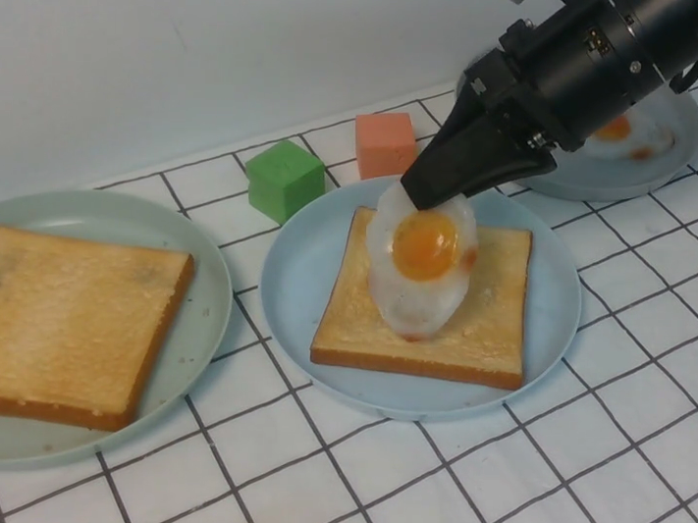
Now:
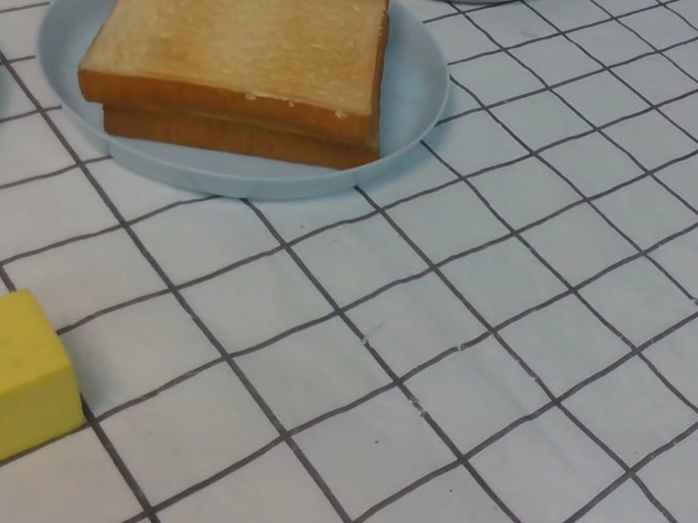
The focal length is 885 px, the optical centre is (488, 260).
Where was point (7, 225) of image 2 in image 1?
[240, 452]
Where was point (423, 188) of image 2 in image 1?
[557, 403]
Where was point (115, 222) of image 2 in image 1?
[318, 446]
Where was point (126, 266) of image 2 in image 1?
[327, 488]
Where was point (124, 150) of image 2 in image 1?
[325, 388]
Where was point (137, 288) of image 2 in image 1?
[336, 509]
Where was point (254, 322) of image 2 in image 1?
out of view
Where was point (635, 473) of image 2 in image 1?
out of view
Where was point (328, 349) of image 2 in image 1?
out of view
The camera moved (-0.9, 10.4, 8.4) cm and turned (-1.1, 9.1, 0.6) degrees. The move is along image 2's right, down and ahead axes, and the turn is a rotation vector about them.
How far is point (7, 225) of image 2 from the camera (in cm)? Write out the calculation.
Same point in image 1: (240, 452)
Lens distortion: small
Without the rotation = (240, 452) rotated by (1.1, -9.1, -0.6) degrees = (83, 449)
Disparity in y = 449 - 225 = 224 px
Pixels from centre = 449 - 260 = 189 px
Depth = (focal length * move down - pixels from centre * move ahead) / disparity = (885 * 10.4 - 189 * 8.4) / 224 = (9204 - 1587.6) / 224 = 7616.4 / 224 = 34.0 cm
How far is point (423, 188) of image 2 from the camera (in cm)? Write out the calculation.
Same point in image 1: (557, 403)
Lens distortion: small
Without the rotation = (557, 403) rotated by (1.1, -9.1, -0.6) degrees = (418, 386)
Disparity in y = 386 - 188 = 198 px
Pixels from centre = 386 - 260 = 126 px
Depth = (focal length * move down - pixels from centre * move ahead) / disparity = (885 * 10.4 - 126 * 8.4) / 198 = (9204 - 1058.4) / 198 = 8145.6 / 198 = 41.1 cm
